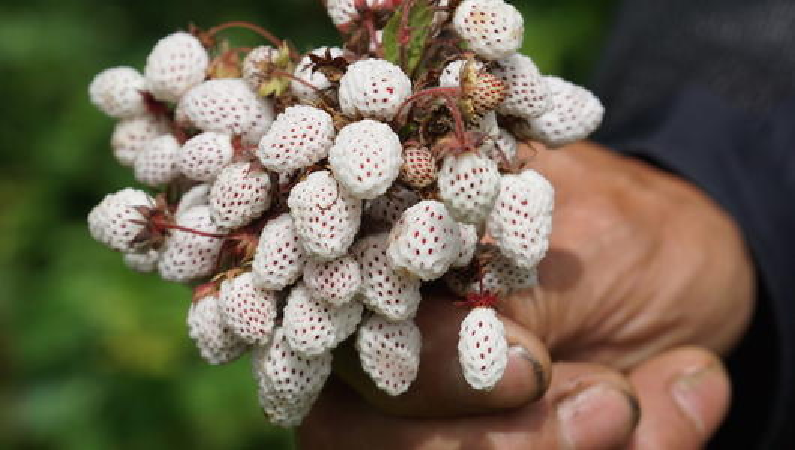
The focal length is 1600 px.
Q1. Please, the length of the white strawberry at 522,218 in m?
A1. ~0.02 metres

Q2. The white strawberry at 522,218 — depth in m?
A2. ~0.33 metres

